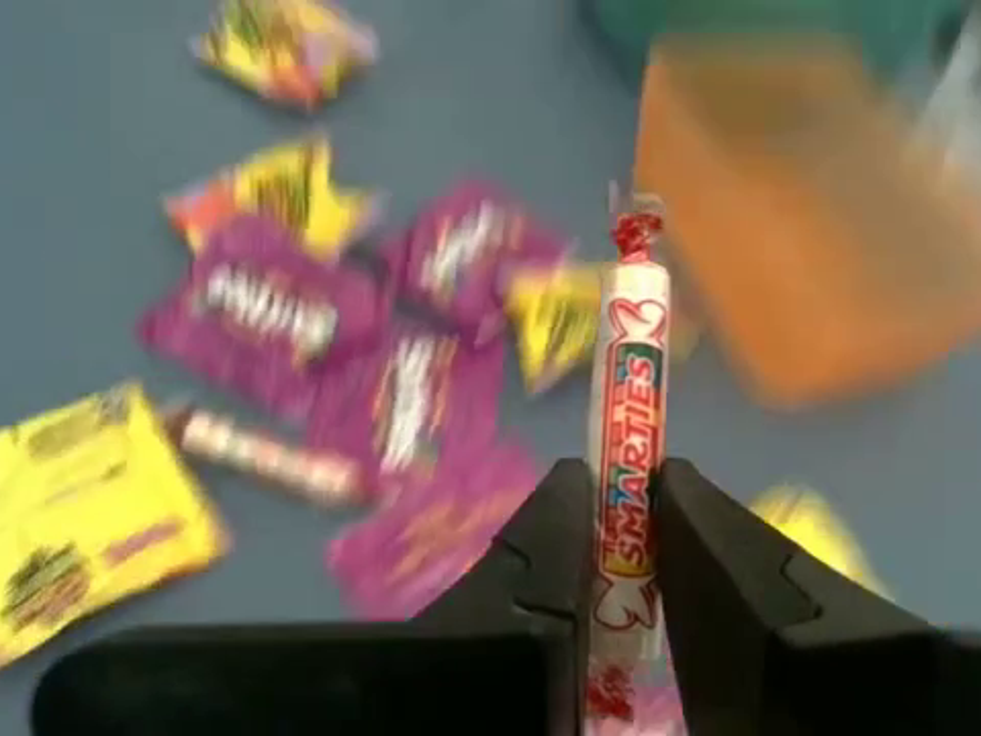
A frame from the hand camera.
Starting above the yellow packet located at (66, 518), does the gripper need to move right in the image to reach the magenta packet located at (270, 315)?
Yes.
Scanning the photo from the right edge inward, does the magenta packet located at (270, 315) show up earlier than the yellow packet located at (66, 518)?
Yes.
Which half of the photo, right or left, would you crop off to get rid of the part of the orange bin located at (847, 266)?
Right.
